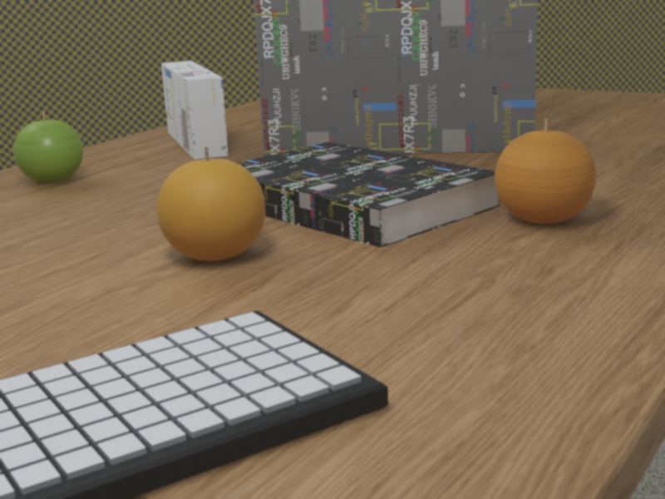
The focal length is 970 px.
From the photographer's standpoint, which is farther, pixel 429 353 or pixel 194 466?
pixel 429 353

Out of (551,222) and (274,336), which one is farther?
(551,222)

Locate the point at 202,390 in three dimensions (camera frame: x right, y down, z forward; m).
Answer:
(-0.064, 0.069, 0.474)

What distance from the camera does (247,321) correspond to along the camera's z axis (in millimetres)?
554

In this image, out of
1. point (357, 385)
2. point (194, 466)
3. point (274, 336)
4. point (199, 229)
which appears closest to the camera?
point (194, 466)

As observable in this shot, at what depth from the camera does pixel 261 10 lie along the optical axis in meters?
1.007

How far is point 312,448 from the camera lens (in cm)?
44.6

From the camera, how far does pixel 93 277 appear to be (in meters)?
0.692

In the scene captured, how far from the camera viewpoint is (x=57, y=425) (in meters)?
0.443

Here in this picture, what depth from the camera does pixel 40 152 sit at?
37.09 inches

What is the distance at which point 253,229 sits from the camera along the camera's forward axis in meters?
0.696

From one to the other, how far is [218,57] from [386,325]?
12.021 feet

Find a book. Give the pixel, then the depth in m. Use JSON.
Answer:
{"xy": [369, 191], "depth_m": 0.769}

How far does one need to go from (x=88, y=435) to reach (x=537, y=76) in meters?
4.290

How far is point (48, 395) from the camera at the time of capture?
480 millimetres

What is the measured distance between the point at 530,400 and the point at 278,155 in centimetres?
48.6

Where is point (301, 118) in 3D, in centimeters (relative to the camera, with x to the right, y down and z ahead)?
(-3.3, -14.0, 103.7)

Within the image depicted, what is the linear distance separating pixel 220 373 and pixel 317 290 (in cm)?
16.8
